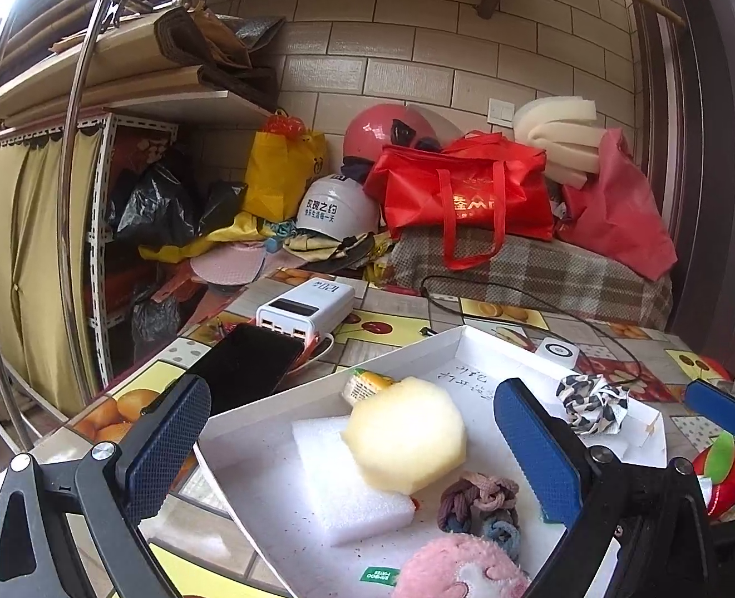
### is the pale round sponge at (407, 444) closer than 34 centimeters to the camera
Yes.

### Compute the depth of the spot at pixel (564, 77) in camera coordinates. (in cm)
79.4 centimeters.

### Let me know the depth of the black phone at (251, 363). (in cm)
27.0 centimeters.

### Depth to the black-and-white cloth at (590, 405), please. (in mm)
221 millimeters.

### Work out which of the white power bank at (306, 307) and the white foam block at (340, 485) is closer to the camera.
The white foam block.

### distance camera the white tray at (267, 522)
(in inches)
5.9 inches.

